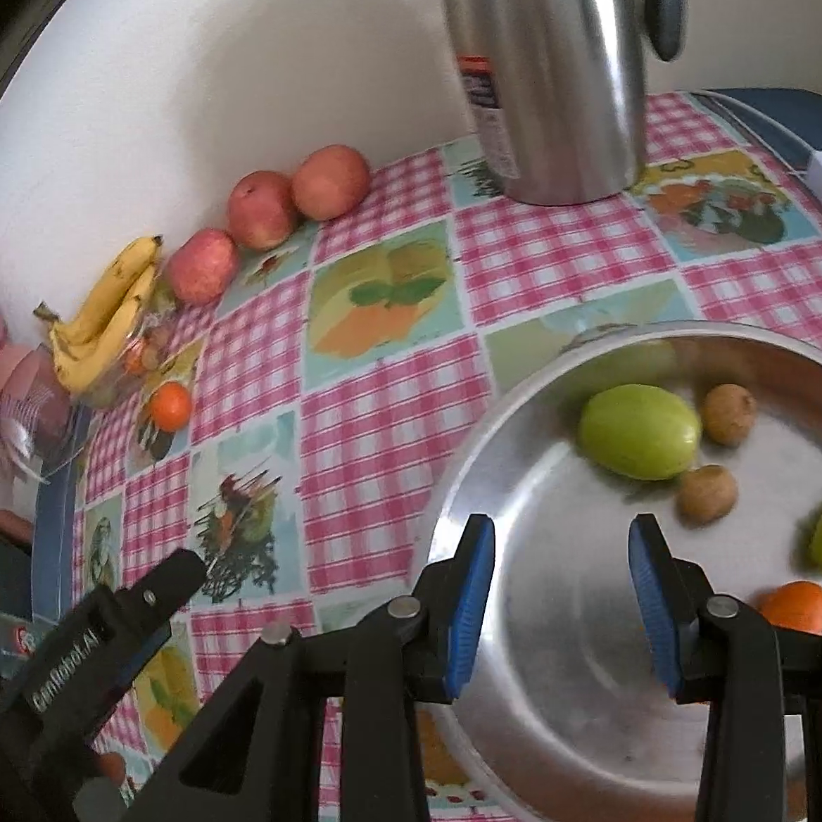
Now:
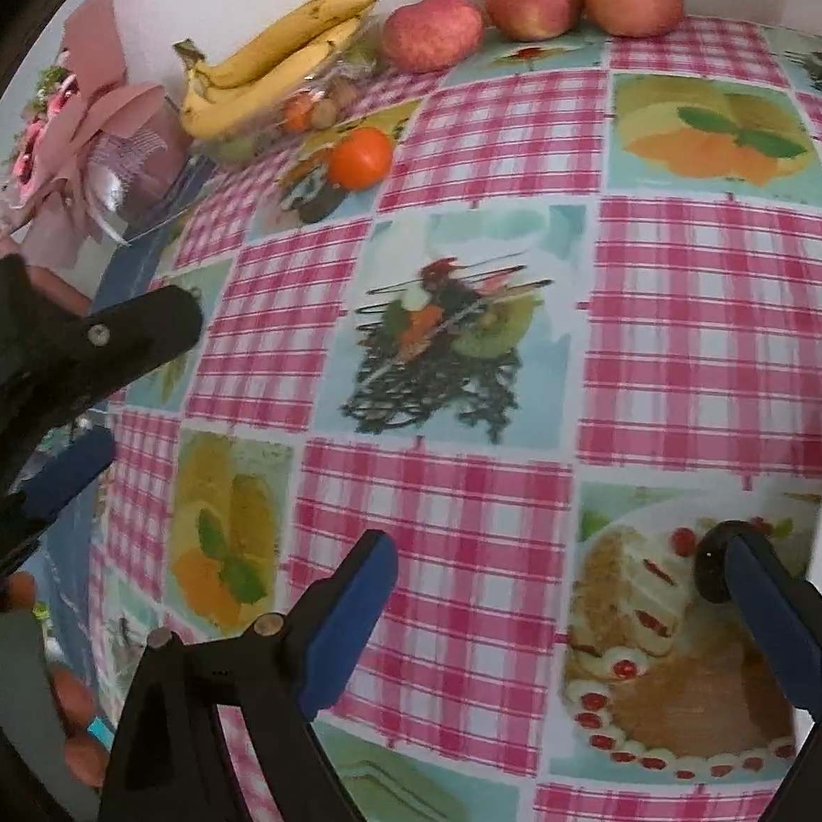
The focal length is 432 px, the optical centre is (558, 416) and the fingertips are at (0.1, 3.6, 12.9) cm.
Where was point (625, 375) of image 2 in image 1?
[326, 531]
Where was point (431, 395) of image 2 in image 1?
[239, 571]
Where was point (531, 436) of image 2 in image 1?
[288, 585]
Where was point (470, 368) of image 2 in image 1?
[253, 549]
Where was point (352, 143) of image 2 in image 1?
[162, 398]
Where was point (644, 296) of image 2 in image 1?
[329, 471]
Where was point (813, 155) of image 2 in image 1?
[451, 280]
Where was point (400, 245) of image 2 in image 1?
[207, 470]
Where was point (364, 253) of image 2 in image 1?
[190, 479]
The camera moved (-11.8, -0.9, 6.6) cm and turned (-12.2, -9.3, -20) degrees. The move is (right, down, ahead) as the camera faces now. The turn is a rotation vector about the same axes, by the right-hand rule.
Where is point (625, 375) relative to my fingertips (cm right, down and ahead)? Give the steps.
In image 1: (326, 531)
Lens distortion: too large to triangulate
Estimated depth: about 15.3 cm
Right of the camera = (x - centre x) * depth / focal length = (625 - 558) * 15.3 / 432 = 2.4 cm
Down from the camera = (y - centre y) * depth / focal length = (375 - 416) * 15.3 / 432 = -1.5 cm
From the fingertips = (right, down, depth) - fingertips = (2.4, -1.5, 15.3) - (0.1, 3.6, 12.9) = (2.3, -5.1, 2.4) cm
Between the fingers? no
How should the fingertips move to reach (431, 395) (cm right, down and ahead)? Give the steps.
In image 1: (239, 571)
Lens distortion: too large to triangulate
Estimated depth: about 16.4 cm
Right of the camera: about -5.0 cm
Down from the camera: about -0.8 cm
From the fingertips = (right, down, depth) - fingertips = (-5.0, -0.8, 16.4) - (0.1, 3.6, 12.9) = (-5.1, -4.4, 3.5) cm
Between the fingers? no
